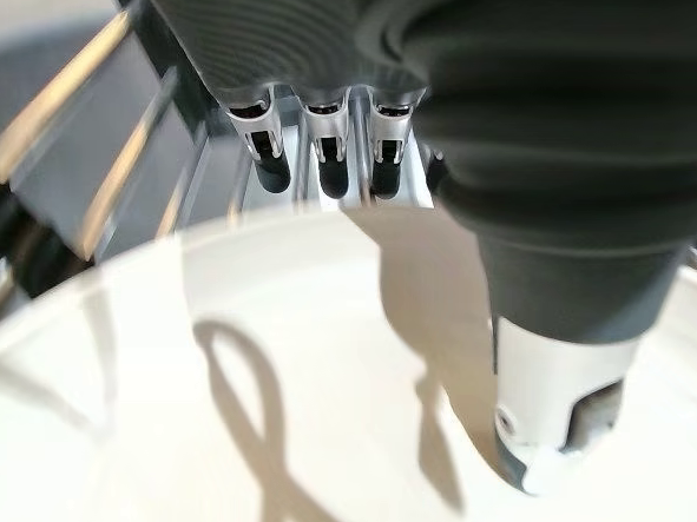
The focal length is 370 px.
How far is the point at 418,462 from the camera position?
96mm

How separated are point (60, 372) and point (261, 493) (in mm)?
67

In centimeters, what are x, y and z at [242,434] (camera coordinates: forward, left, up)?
(10.5, 3.1, -5.0)

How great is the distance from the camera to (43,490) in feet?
0.31

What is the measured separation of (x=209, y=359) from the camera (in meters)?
0.12

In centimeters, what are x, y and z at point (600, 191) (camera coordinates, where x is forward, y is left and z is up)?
(4.2, -2.8, 0.8)

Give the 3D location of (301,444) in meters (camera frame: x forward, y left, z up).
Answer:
(0.102, 0.013, -0.052)

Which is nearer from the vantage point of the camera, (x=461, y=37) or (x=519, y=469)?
(x=461, y=37)

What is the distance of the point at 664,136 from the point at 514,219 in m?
0.02

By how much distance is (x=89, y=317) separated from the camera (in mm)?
111

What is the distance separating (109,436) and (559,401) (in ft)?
0.38

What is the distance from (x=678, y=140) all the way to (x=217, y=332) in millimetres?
116

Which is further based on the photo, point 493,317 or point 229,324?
point 229,324

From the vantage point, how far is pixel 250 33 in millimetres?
59

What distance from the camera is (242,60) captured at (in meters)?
0.07

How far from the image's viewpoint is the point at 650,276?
4.7 cm

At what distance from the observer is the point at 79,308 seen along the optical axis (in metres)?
0.11

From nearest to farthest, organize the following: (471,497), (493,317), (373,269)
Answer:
(493,317) → (471,497) → (373,269)

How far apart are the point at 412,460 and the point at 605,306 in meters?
0.07

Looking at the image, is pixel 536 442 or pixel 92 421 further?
pixel 92 421

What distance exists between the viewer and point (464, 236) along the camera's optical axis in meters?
0.12

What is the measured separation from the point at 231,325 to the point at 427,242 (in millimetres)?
69

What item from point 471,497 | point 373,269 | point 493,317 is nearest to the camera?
point 493,317
